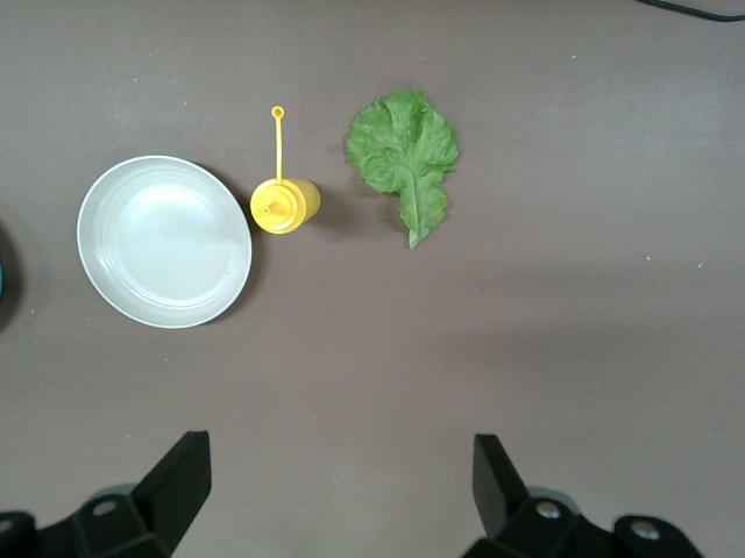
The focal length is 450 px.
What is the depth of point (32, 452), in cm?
59.3
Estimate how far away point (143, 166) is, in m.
0.50
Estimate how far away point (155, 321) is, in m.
0.53
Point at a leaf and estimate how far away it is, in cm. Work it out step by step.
Location: (402, 148)
Edge pixels: (371, 105), (445, 207)
Size in pixels = sqrt((445 - 371)**2 + (207 - 105)**2) = 126 px
Real size ~ 14.0 cm
Depth = focal length * real size / size in pixels = 450 * 14.0 / 126 = 50.0 cm
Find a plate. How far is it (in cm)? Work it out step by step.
Location: (164, 237)
Edge pixels: (78, 241), (250, 241)
Size in pixels = 250 - 78 = 172 px
Real size ~ 19.7 cm
Depth = focal length * real size / size in pixels = 450 * 19.7 / 172 = 51.5 cm
